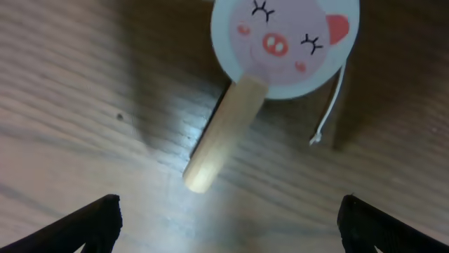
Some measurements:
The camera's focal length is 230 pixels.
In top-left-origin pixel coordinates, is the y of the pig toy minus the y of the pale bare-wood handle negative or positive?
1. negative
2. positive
1. negative
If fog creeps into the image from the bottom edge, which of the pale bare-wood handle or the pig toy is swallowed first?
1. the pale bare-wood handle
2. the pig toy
1. the pale bare-wood handle
